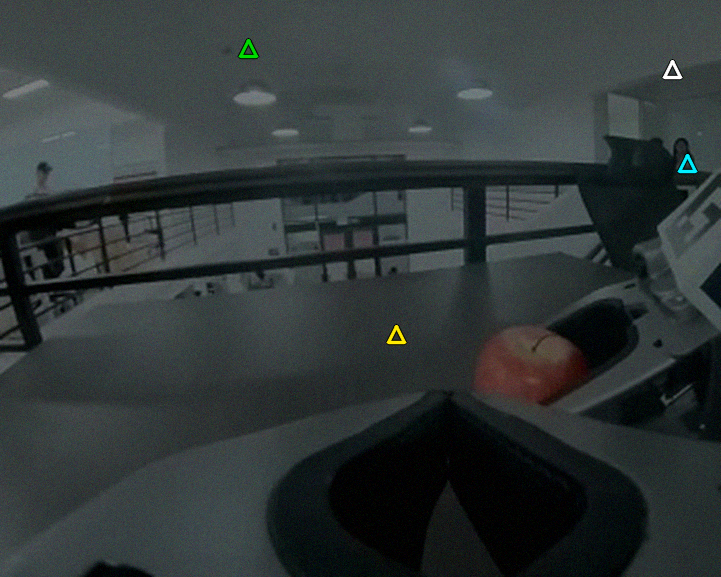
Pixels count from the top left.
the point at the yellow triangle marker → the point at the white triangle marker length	4.13 m
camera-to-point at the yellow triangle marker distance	0.48 m
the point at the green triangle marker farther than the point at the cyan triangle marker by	1.67 m
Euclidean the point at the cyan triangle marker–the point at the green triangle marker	6.53 m
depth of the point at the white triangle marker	1.69 m
